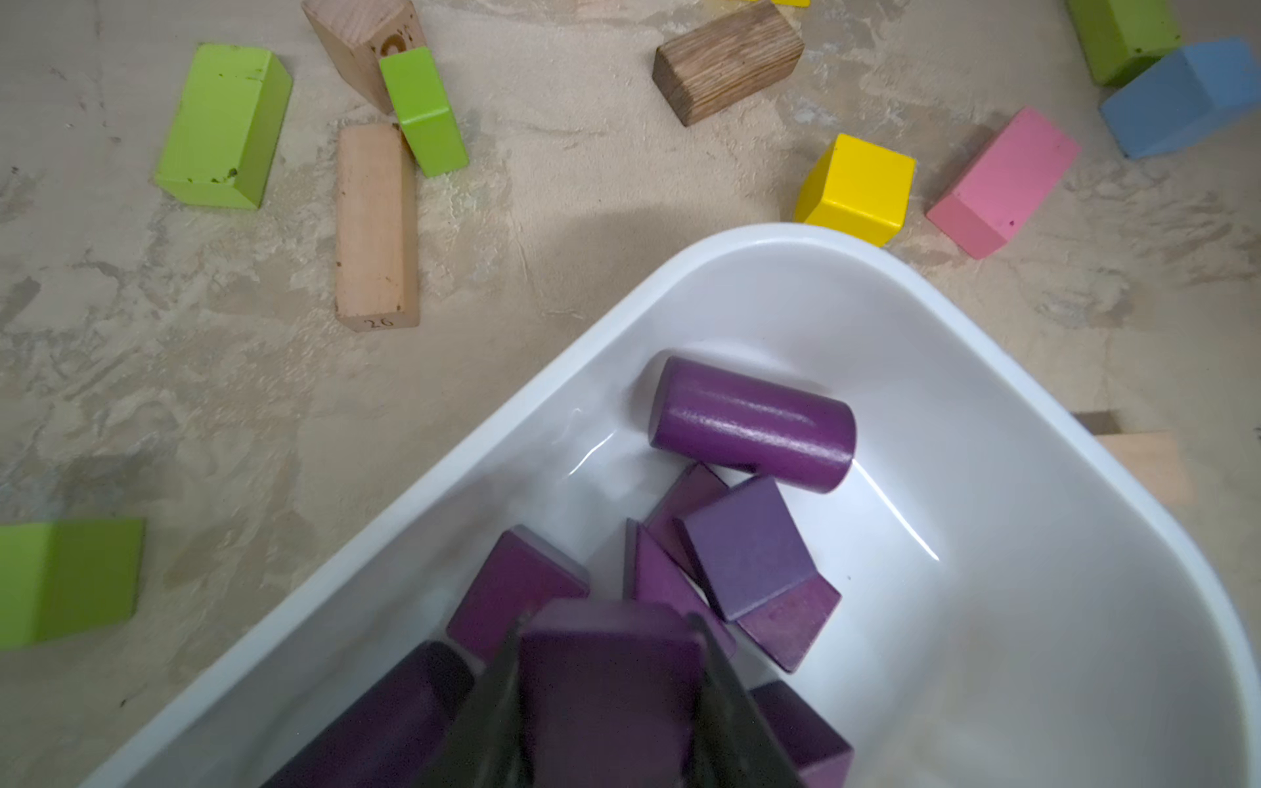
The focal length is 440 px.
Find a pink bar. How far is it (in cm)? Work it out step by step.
Pixel: (1009, 178)
Opposite edges: (955, 241), (1056, 128)
Size in the image = √((1056 - 955)² + (241 - 128)²) = 152 px
Real size ≈ 6.2 cm
Distance = focal length × real size / size in the image = 440 × 6.2 / 152 = 17.9 cm
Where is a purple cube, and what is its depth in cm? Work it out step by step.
Pixel: (611, 658)
Opposite edges: (521, 693), (697, 693)
Size in the image = 697 - 521 = 176 px
Real size ≈ 2.8 cm
Distance = focal length × real size / size in the image = 440 × 2.8 / 176 = 7.0 cm
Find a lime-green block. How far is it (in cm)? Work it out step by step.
Pixel: (225, 129)
Opposite edges: (203, 205), (247, 47)
Size in the image = √((247 - 203)² + (205 - 47)²) = 164 px
Real size ≈ 6.3 cm
Distance = focal length × real size / size in the image = 440 × 6.3 / 164 = 16.9 cm
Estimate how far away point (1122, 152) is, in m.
0.202
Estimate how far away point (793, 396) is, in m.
0.139
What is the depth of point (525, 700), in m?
0.071
